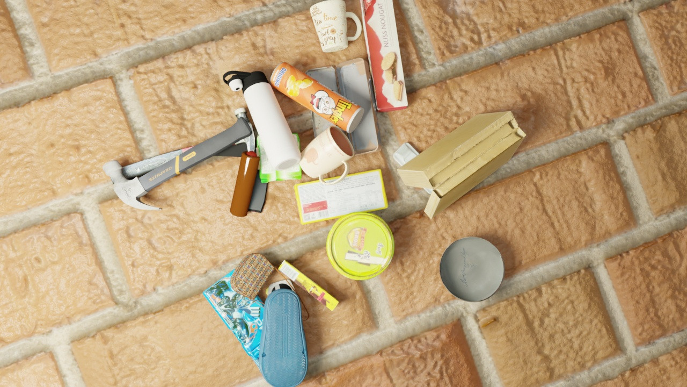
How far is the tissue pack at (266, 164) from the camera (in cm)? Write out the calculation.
Opposite edges: (293, 133), (293, 179)
True size across the line of sight ≈ 10.3 cm
Size in pixels = 179 − 133 = 46 px
Focal length ≈ 490 px
Distance = focal length × true size / size in pixels = 490 × 10.3 / 46 = 109.7 cm
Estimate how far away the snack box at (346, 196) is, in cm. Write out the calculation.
Opposite edges: (297, 205), (384, 187)
True size across the line of sight ≈ 20.2 cm
Size in pixels = √((384 − 297)² + (205 − 187)²) = 89 px
Distance = focal length × true size / size in pixels = 490 × 20.2 / 89 = 111.2 cm
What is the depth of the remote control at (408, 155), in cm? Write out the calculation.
Opposite edges: (393, 152), (433, 191)
True size across the line of sight ≈ 12.9 cm
Size in pixels = √((433 − 393)² + (191 − 152)²) = 56 px
Distance = focal length × true size / size in pixels = 490 × 12.9 / 56 = 112.9 cm
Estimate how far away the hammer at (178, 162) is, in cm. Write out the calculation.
Opposite edges: (110, 178), (252, 128)
True size across the line of sight ≈ 32.4 cm
Size in pixels = √((252 − 110)² + (178 − 128)²) = 151 px
Distance = focal length × true size / size in pixels = 490 × 32.4 / 151 = 105.1 cm
